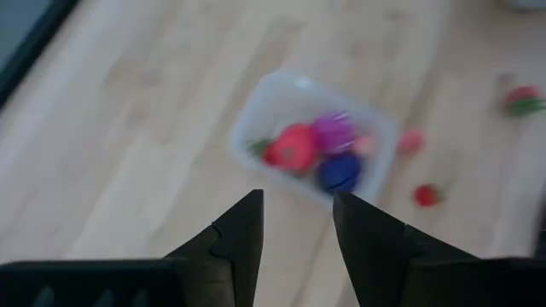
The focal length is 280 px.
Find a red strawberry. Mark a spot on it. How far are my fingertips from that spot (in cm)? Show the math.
Where the fingertips would meet: pixel (300, 204), depth ~ 11.0 cm
Red strawberry: pixel (427, 194), depth ~ 33.2 cm
Forward = object depth - fingertip depth = 33.2 - 11.0 = 22.2 cm
Right of the fingertips ~ 17.4 cm
Down from the fingertips ~ 2.8 cm
Distance = sqrt(forward**2 + right**2 + down**2) = sqrt(22.2**2 + 17.4**2 + 2.8**2) = 28.3 cm
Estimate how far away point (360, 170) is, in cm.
32.0
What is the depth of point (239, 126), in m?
0.375
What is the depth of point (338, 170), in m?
0.312
